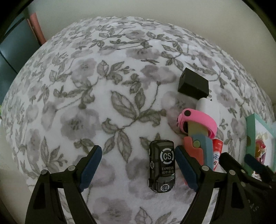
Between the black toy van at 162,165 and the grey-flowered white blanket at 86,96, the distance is 15.7 cm.
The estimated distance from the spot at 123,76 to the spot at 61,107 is 12.9 cm.
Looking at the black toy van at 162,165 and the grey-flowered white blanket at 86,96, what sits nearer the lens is the black toy van.
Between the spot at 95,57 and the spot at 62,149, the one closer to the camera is the spot at 62,149.
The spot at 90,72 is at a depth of 18.4 cm.
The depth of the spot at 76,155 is 13.3 cm.
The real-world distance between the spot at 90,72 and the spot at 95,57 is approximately 5.0 cm.
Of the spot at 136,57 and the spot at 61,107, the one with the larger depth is the spot at 136,57.
